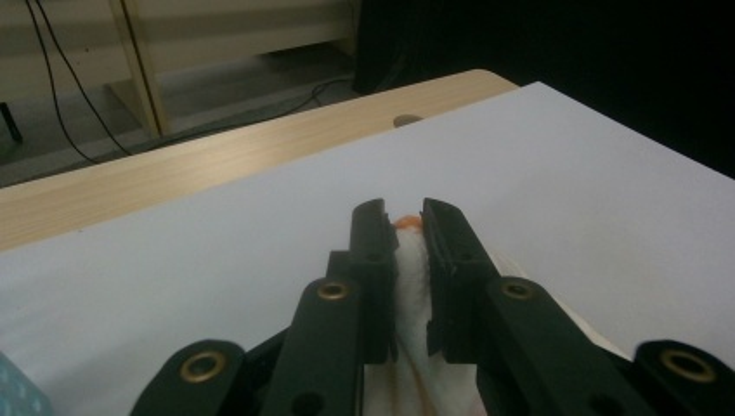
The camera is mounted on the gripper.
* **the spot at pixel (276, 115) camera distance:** 1600 mm
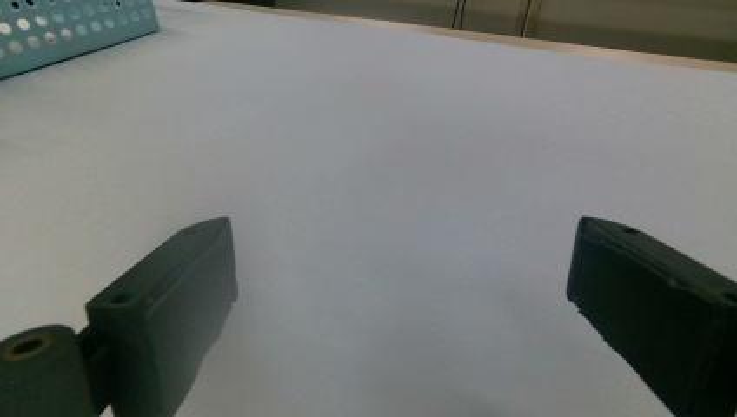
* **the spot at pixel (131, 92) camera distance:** 318 mm
